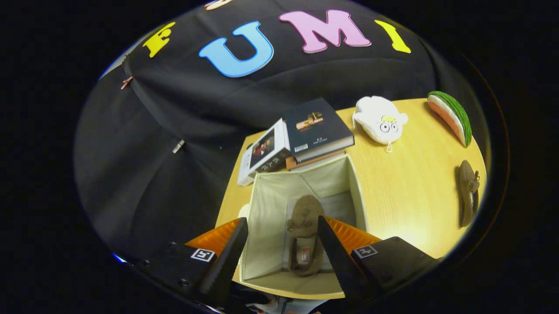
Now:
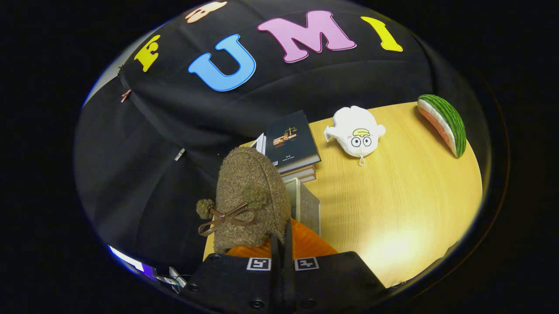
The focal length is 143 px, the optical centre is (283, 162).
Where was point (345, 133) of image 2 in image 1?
[372, 119]
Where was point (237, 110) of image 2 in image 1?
[248, 97]
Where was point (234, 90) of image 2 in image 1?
[247, 76]
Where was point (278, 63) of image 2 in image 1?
[296, 53]
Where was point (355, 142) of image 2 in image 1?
[384, 127]
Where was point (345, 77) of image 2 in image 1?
[359, 71]
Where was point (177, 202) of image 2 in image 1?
[174, 200]
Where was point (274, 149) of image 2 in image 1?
[299, 133]
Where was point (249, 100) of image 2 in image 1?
[261, 88]
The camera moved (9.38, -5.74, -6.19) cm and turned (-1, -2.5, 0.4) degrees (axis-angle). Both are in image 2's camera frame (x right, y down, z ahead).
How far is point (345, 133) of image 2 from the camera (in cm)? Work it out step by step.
Same point in image 1: (372, 119)
Lens distortion: too large to triangulate
Depth by eye ≈ 40.2 cm
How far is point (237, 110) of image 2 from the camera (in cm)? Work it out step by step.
Same point in image 1: (248, 97)
Lens distortion: too large to triangulate
Depth by eye ≈ 69.1 cm
